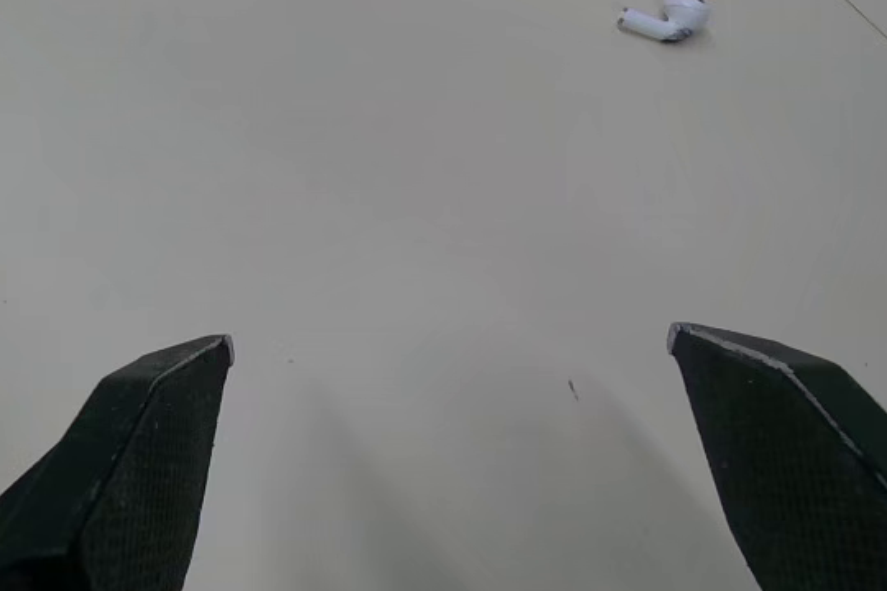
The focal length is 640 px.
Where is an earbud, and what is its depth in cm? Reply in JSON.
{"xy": [687, 12], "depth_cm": 21.8}
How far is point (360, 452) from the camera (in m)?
0.148
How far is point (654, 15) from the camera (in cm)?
22.3
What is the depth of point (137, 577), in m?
0.066
